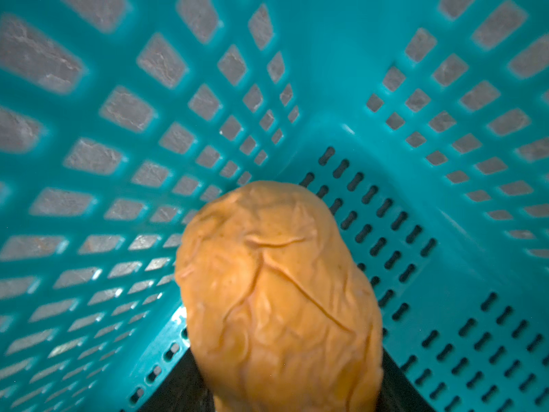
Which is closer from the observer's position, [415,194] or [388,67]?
[388,67]

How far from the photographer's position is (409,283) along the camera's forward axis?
0.347 feet

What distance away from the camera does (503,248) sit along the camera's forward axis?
96 millimetres

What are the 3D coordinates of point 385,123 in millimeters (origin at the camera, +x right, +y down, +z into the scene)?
(46, -32, 93)

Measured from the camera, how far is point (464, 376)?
0.104 metres

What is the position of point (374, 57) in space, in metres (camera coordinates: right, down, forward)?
(0.031, -0.043, 0.069)

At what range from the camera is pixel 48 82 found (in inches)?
4.93

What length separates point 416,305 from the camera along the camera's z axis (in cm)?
10.6

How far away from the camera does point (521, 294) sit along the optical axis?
0.100 m

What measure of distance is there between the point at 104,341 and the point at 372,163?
0.148 meters

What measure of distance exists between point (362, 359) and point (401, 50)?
0.077 metres

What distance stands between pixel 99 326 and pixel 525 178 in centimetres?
16.7

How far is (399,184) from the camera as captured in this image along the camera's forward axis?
104 millimetres

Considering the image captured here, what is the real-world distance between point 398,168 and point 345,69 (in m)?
0.048

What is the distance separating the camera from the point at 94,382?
0.130 meters

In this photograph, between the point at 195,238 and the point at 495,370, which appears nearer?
the point at 195,238
